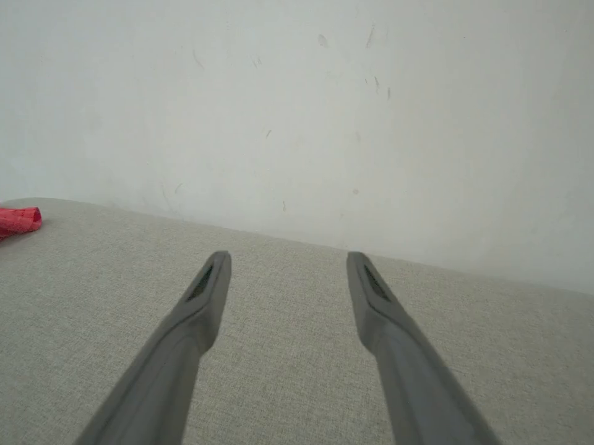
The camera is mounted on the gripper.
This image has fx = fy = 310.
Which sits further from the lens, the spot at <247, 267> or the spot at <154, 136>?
spot at <154, 136>
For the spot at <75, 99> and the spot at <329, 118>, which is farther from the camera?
spot at <75, 99>
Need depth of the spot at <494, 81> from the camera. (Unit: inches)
14.8
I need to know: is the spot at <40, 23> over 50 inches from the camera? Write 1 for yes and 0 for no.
0
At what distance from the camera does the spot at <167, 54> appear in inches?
18.6
